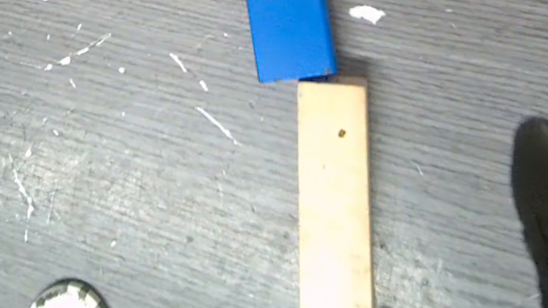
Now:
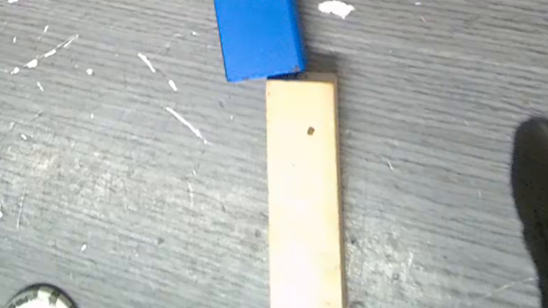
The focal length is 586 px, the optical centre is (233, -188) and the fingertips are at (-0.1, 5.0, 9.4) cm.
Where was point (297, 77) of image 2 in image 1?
[329, 80]
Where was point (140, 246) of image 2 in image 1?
[169, 244]
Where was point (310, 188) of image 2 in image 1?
[340, 190]
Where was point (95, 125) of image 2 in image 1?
[126, 123]
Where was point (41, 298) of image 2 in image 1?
[70, 293]
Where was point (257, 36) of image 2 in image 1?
[289, 38]
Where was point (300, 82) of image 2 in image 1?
[331, 85]
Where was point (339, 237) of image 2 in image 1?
[369, 241]
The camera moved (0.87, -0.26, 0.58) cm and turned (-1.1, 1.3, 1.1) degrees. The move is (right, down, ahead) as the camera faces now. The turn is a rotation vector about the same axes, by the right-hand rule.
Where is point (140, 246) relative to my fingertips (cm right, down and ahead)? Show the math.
Match in image 1: (169, 244)
Lens distortion: small
Without the rotation = (169, 244) rotated by (1.1, -1.3, -1.1) degrees = (165, 229)
Disparity in x = 165 - 140 = 25 px
Pixels from centre = 165 - 233 = -68 px
Depth = (focal length * move right - pixels from centre * move ahead) / disparity = (586 * 0.87 - (-68) * 0.58) / 25 = (509.82 - (-39.44)) / 25 = 549.26 / 25 = 22.0 cm
Right of the camera: about -3.4 cm
Down from the camera: about 15.3 cm
From the fingertips = (right, down, depth) - fingertips = (-3.4, 15.3, 22.0) - (-0.1, 5.0, 9.4) = (-3.3, 10.3, 12.6) cm
Between the fingers? no
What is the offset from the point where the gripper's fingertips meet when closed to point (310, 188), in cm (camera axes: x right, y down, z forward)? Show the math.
Match in image 1: (340, 190)
Lens distortion: small
Without the rotation = (340, 190) rotated by (1.1, -1.3, -1.1) degrees = (332, 171)
Disparity in x = 332 - 310 = 22 px
Pixels from centre = 332 - 233 = 99 px
Depth = (focal length * move right - pixels from centre * move ahead) / disparity = (586 * 0.87 - 99 * 0.58) / 22 = (509.82 - 57.42) / 22 = 452.4 / 22 = 20.6 cm
Right of the camera: about 2.7 cm
Down from the camera: about 12.4 cm
From the fingertips = (right, down, depth) - fingertips = (2.7, 12.4, 20.6) - (-0.1, 5.0, 9.4) = (2.8, 7.4, 11.2) cm
Between the fingers? no
